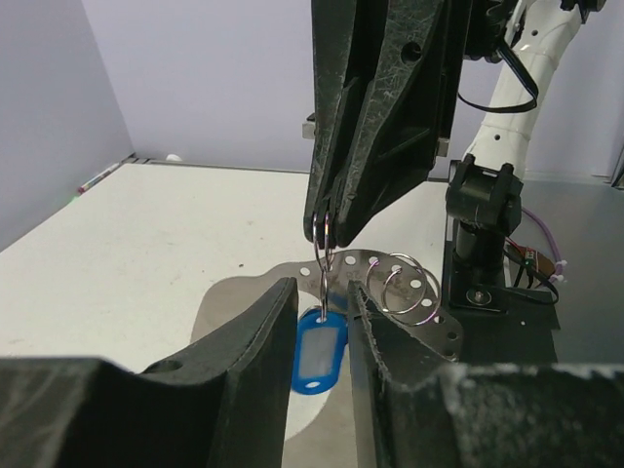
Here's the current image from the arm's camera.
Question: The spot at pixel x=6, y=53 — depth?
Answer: Close to 73.4cm.

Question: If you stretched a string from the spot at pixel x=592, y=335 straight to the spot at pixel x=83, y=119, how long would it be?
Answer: approx 97.6cm

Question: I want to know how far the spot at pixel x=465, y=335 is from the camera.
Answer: 47.7cm, roughly.

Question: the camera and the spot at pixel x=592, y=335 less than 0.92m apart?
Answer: Yes

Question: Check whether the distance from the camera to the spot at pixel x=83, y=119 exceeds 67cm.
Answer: Yes

